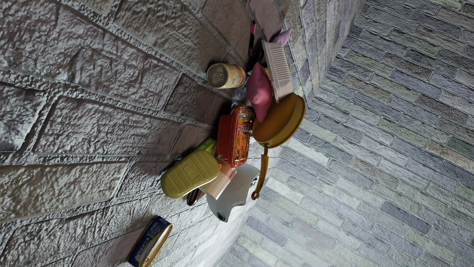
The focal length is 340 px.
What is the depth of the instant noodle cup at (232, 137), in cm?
104.0
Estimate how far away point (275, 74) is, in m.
0.985
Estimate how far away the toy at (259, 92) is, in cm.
105.0
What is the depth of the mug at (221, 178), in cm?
102.5
